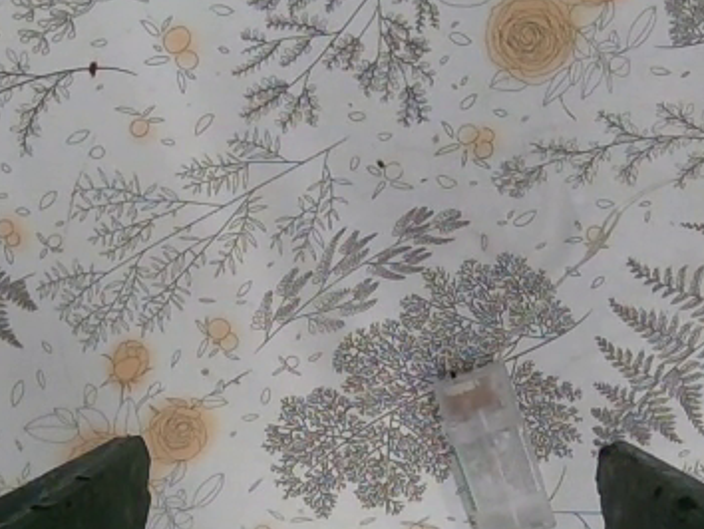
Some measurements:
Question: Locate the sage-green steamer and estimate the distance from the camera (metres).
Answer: This photo doesn't show any sage-green steamer.

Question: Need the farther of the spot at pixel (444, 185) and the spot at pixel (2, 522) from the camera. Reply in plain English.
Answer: The spot at pixel (444, 185) is the more distant one.

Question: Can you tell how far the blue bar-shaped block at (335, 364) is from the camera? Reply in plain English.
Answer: This image doesn't seem to have a blue bar-shaped block in it.

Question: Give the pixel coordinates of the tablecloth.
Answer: (339, 172)

